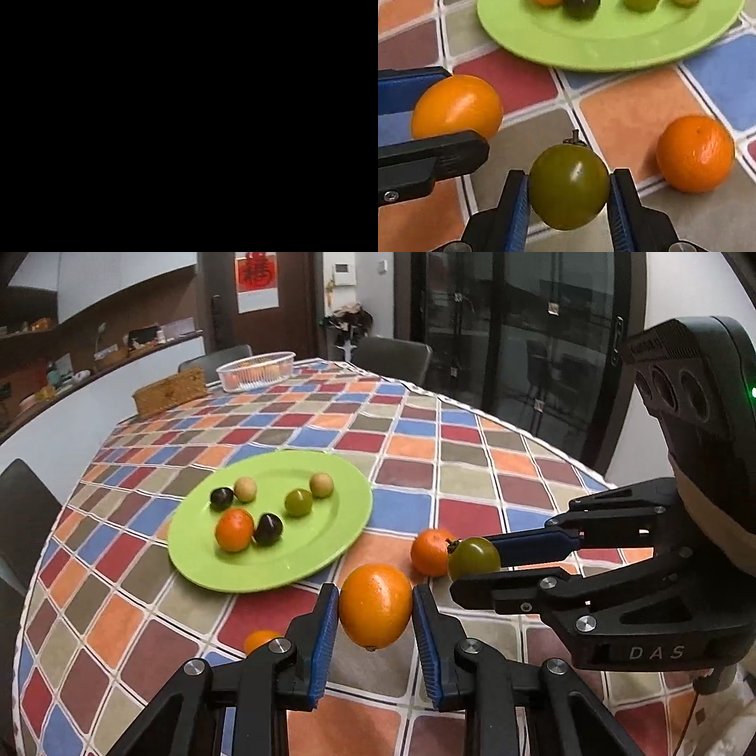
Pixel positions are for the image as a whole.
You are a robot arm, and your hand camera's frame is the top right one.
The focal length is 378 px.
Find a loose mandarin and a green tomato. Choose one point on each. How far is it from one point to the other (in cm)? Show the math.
Loose mandarin: pixel (696, 153), depth ≈ 16.6 cm
Green tomato: pixel (569, 187), depth ≈ 10.6 cm
Offset across the image ≈ 5.9 cm
Depth offset = 16.6 − 10.6 = 6.0 cm
Distance = √(offset across the image² + depth offset²) = √(5.9² + 6.0²) = 8.4 cm
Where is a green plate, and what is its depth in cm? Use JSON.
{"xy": [710, 19], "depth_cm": 24.8}
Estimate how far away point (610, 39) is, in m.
0.265
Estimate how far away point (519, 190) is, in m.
0.106
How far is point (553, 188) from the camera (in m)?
0.108
